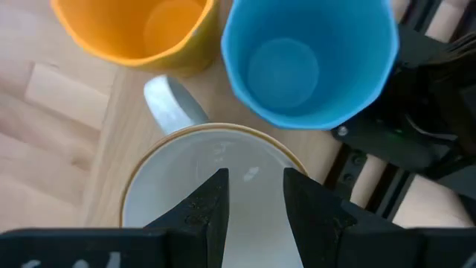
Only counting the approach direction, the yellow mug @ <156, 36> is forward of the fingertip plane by 15cm.
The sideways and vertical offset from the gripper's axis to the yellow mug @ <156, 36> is 8cm left and 6cm up.
